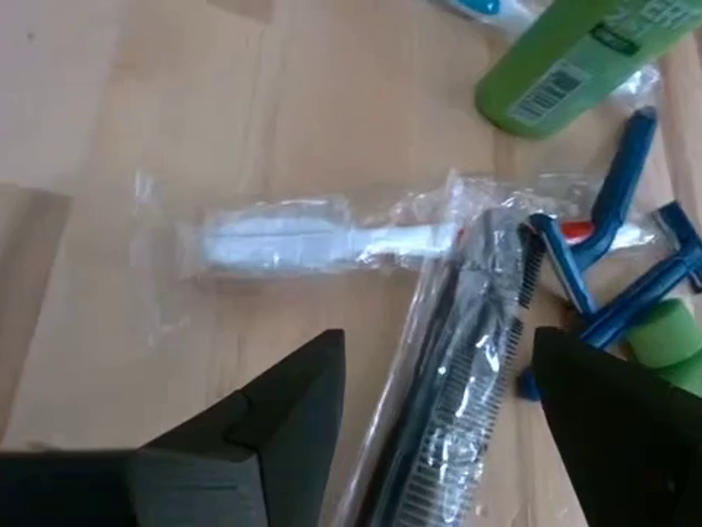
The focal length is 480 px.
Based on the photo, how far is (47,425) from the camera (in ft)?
0.35

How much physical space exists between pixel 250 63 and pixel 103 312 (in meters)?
0.08

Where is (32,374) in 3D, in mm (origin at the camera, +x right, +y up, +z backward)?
(-67, -23, -108)

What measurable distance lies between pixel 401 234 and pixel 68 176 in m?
0.09

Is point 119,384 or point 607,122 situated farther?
point 607,122

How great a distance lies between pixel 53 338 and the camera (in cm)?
11.1

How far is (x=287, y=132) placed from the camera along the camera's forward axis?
14.4cm

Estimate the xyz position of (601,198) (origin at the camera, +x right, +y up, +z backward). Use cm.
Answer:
(9.3, 2.4, -16.6)

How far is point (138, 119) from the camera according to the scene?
0.13 meters

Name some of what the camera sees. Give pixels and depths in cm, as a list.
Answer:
- wrapped black comb [459,365]: 12.5 cm

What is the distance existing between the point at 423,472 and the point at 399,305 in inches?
1.81

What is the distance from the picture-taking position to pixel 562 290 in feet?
0.52

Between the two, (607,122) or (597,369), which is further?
(607,122)

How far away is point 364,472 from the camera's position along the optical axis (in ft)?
0.40

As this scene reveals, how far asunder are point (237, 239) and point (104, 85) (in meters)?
0.06

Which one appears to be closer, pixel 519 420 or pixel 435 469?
pixel 435 469

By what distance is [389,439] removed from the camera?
12.3cm

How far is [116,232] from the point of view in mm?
121
